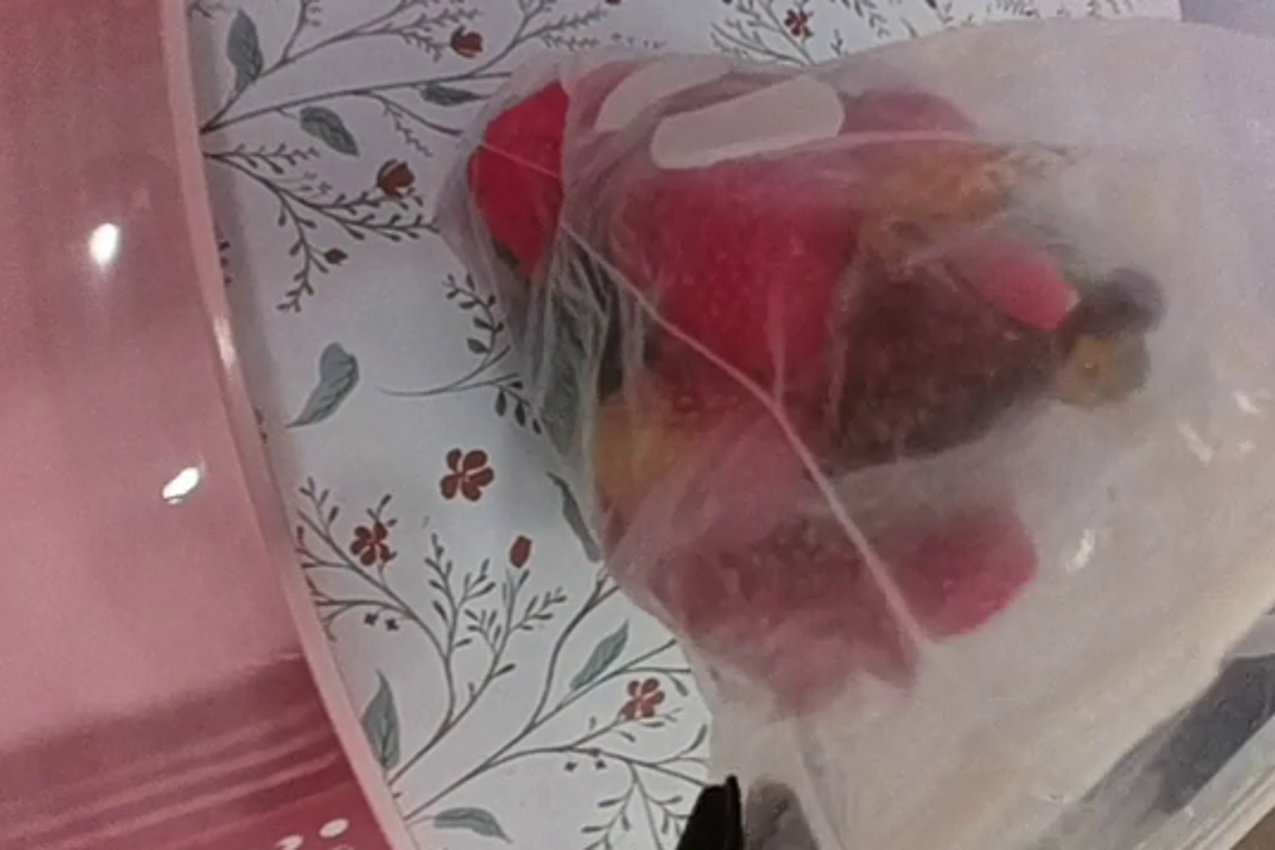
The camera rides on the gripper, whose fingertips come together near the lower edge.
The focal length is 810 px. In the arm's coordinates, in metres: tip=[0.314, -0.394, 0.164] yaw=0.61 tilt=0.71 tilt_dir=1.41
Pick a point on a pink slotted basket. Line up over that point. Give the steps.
Pink slotted basket: at (191, 784)
Going straight down, the gripper lands at: (474, 596)
Gap right in the picture ≈ -0.095 m
Gap up in the picture ≈ -0.056 m
Picture right, in the arm's axes = (cos(yaw), sin(yaw)) = (cos(0.61), sin(0.61)) = (0.820, 0.573)
Picture up, in the arm's axes = (-sin(yaw), cos(yaw)) = (-0.573, 0.820)
Move = gap right * picture right + gap up * picture up = -0.095 * (0.820, 0.573) + (-0.056) * (-0.573, 0.820) = (-0.046, -0.100) m
Target = tip + move = (0.314, -0.394) + (-0.046, -0.100) = (0.268, -0.494) m
Distance to move = sqrt((-0.046)^2 + (-0.100)^2) = 0.110 m
Already lined up (within 0.02 m)? 0.110 >= 0.02, so no
